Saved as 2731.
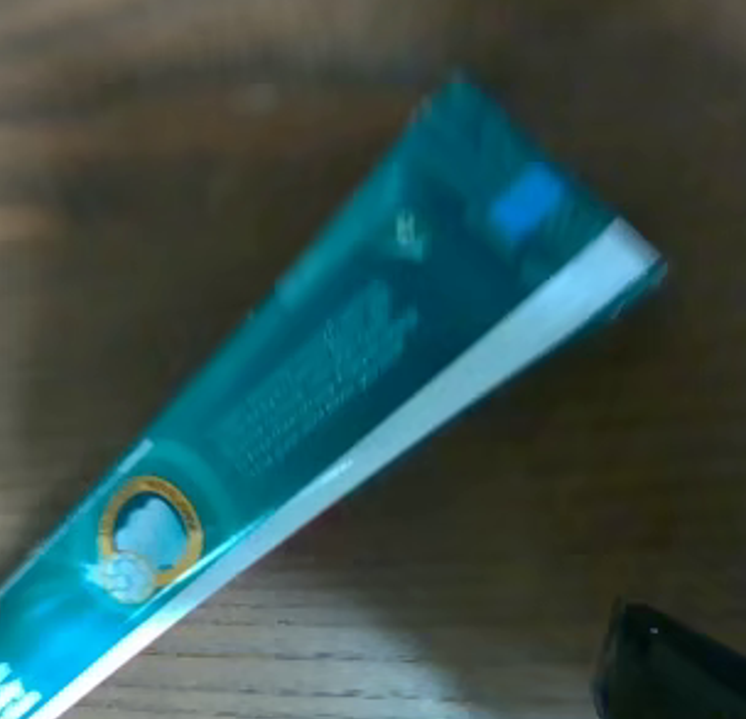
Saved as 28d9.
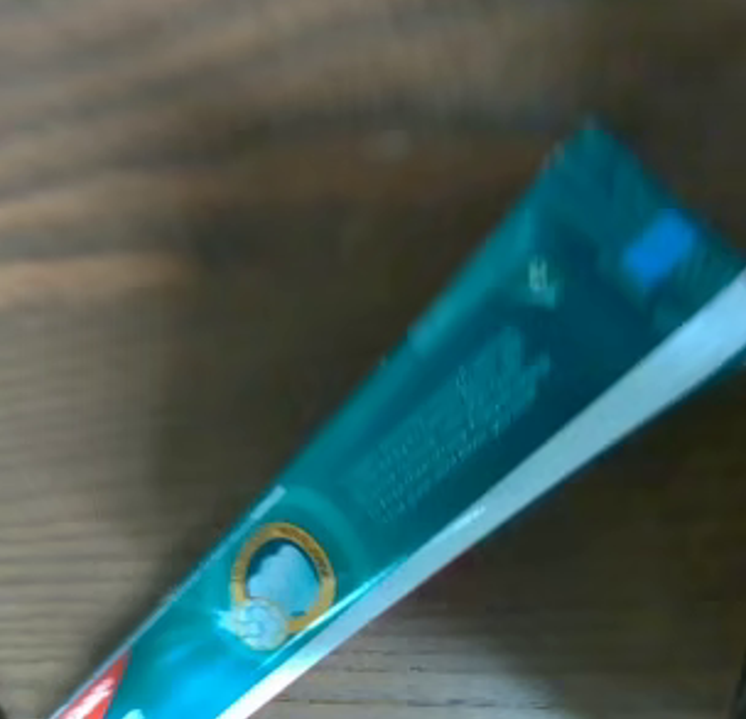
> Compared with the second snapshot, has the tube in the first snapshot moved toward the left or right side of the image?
left
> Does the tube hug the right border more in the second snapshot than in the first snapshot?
yes
